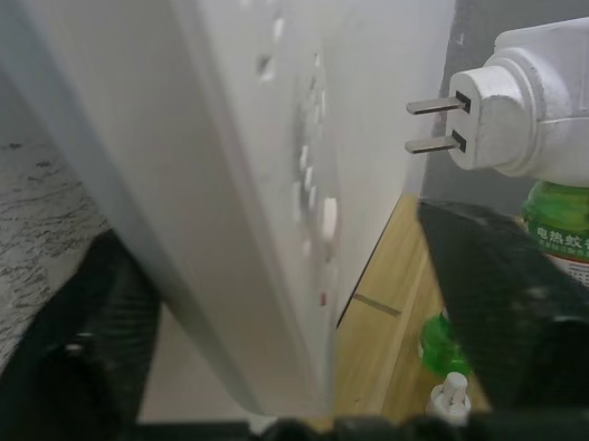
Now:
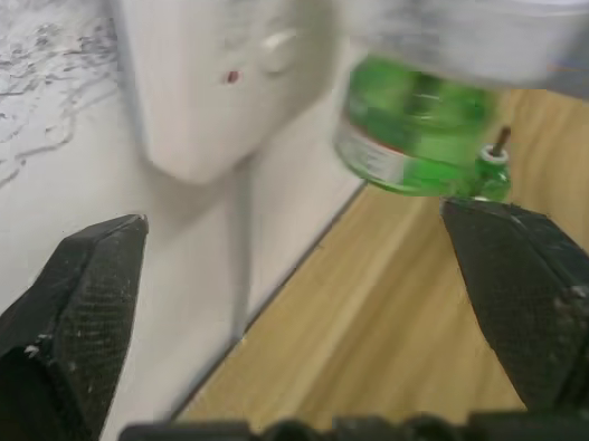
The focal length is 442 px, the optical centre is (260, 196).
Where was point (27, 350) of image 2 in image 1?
on the gripper
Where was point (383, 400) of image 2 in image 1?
out of view
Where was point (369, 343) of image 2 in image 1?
out of view
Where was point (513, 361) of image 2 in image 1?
on the gripper
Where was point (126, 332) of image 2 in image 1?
on the gripper
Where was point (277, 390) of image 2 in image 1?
out of view
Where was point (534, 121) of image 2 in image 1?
hidden
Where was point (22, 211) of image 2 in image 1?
out of view
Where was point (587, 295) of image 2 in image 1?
on the gripper
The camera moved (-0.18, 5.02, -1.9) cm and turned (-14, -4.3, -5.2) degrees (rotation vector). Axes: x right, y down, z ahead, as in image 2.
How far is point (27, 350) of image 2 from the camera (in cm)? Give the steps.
In image 1: it moves with the camera, so can't triangulate
Estimated depth ≈ 6.0 cm
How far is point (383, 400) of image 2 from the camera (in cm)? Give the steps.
In image 1: out of view, so can't triangulate
Estimated depth ≈ 29.9 cm
